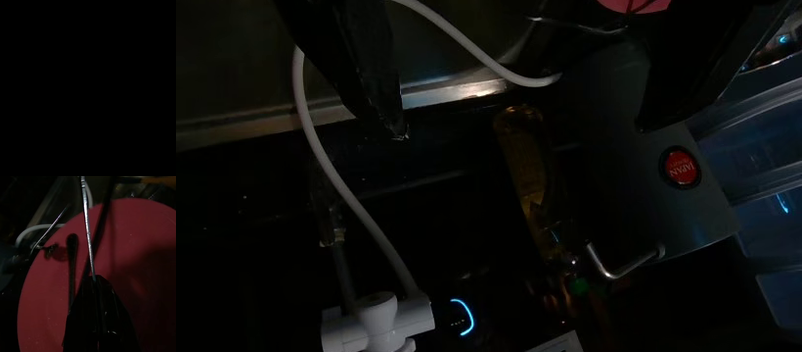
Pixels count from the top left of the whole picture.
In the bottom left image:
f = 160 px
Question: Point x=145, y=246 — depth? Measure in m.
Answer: 0.162 m.

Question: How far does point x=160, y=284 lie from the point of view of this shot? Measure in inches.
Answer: 5.6 in.

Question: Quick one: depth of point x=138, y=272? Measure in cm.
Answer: 16.1 cm.

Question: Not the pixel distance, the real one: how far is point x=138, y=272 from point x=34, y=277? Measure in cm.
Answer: 14.2 cm.

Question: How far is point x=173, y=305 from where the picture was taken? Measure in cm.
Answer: 12.5 cm.

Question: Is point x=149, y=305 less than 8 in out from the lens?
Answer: Yes.

